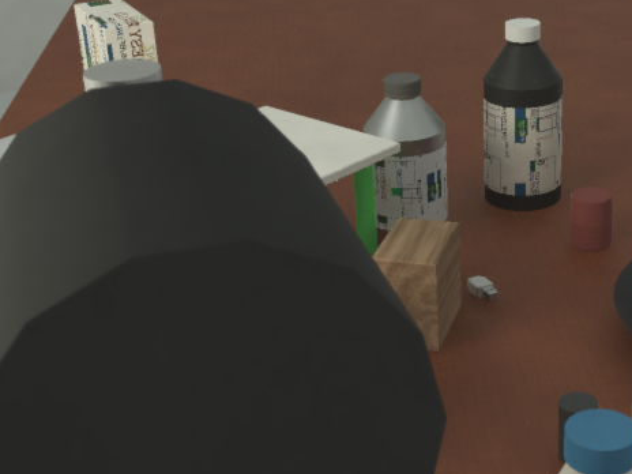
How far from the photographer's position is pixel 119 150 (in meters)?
0.269

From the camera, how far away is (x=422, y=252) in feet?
2.766

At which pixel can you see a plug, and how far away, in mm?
[482,288], 920 mm

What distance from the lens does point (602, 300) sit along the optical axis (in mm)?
907

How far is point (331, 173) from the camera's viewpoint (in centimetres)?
85.8

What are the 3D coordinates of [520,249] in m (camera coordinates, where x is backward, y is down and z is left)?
(-0.994, 0.011, -0.169)

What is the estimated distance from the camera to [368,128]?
3.256 feet

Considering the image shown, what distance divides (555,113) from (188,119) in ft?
2.589

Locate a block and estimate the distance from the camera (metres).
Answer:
(424, 273), 0.832 metres

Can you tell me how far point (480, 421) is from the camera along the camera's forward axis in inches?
30.52

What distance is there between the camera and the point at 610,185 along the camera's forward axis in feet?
3.610

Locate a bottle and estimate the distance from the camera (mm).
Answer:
[522,123], 1028 mm

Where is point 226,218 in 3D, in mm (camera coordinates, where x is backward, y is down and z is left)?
(-232, -4, 17)

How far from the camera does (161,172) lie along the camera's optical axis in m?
0.256
